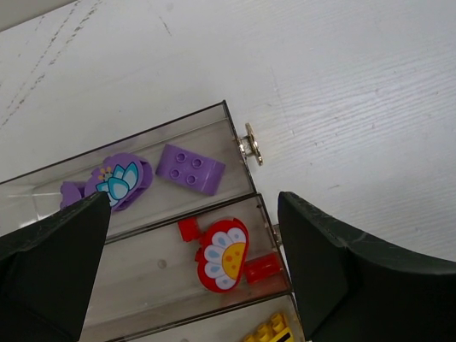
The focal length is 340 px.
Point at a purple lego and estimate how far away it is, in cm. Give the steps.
Pixel: (193, 170)
Edges: (161, 159), (220, 180)
Span in the image = √((220 − 161)² + (180 − 159)²) = 63 px
Actual span ≈ 6.0 cm
Depth = focal length × actual span ÷ span in the image = 340 × 6.0 ÷ 63 = 32.4 cm
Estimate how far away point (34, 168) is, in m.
0.354
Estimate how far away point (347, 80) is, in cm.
31.8
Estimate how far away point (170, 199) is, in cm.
33.3
